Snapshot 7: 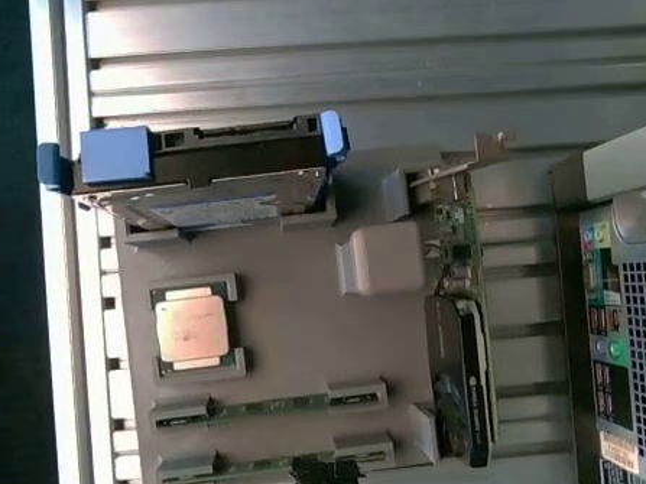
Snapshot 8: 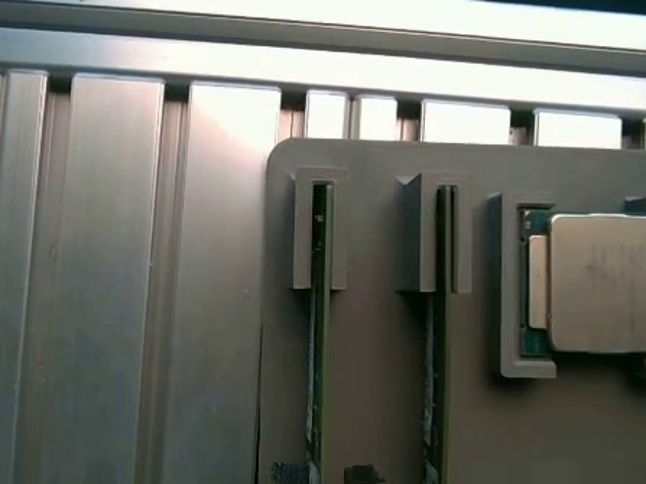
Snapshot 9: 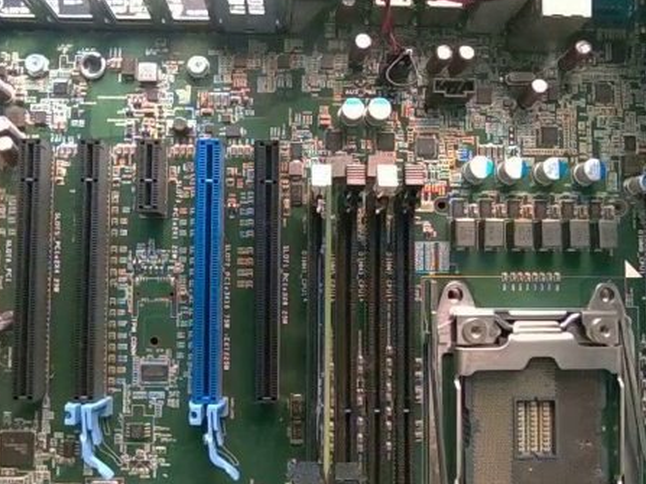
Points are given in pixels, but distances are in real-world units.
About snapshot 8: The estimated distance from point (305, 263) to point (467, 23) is 10.8 cm.
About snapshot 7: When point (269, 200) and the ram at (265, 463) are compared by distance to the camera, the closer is point (269, 200).
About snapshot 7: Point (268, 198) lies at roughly 27.0 cm from the camera.
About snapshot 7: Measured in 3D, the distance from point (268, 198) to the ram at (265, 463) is 18.3 cm.
